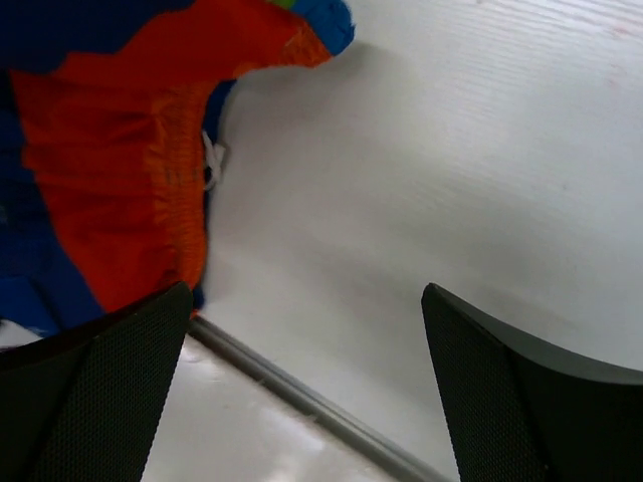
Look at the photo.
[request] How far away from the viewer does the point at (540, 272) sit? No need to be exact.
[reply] I'd estimate 22 cm.
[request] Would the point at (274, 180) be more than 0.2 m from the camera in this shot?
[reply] yes
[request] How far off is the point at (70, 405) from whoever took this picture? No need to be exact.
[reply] It's roughly 8 cm from the lens.
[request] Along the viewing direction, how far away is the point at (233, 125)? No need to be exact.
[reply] I'd say 29 cm.
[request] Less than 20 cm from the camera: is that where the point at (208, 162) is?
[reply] no
